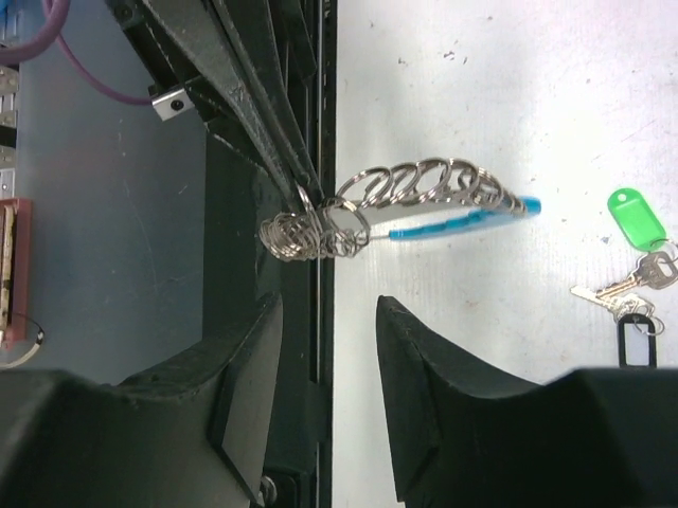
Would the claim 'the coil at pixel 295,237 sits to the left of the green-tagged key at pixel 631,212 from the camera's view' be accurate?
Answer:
Yes.
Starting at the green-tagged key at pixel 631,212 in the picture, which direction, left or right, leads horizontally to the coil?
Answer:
Left.
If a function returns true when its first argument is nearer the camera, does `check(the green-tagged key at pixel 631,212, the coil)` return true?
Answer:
No.
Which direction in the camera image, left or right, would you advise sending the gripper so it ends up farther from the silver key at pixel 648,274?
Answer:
Left.
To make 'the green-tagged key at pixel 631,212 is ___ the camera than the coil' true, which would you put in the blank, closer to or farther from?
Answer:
Farther from.
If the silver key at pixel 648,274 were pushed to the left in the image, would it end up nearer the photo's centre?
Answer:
Yes.
